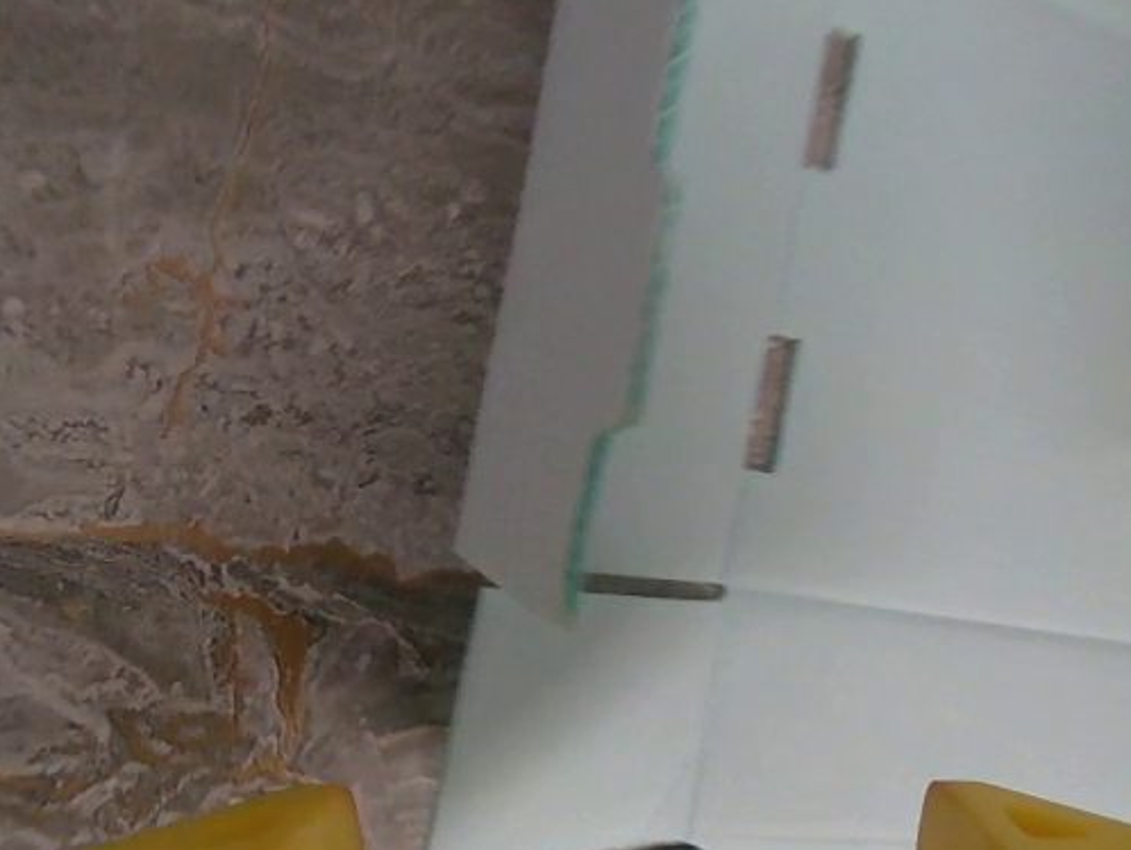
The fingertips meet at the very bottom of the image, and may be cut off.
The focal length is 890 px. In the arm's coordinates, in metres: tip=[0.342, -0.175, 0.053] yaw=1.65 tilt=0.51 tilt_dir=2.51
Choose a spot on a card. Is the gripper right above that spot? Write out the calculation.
Card: at (977, 407)
Where the gripper would land: (549, 729)
Gap right in the image ≈ 0.072 m
Gap up in the image ≈ 0.046 m
Image right, in the arm's axes = (cos(yaw), sin(yaw)) = (cos(1.65), sin(1.65)) = (-0.079, 0.997)
Image up, in the arm's axes = (-sin(yaw), cos(yaw)) = (-0.997, -0.079)
Move = gap right · image right + gap up · image up = 0.072 · (-0.079, 0.997) + 0.046 · (-0.997, -0.079) = (-0.052, 0.068) m
Goal = tip + move = (0.342, -0.175) + (-0.052, 0.068) = (0.290, -0.107) m
Length of the move = √((-0.052)² + 0.068²) = 0.086 m
Lined up (within 0.02 m)? 0.086 ≥ 0.02, so no
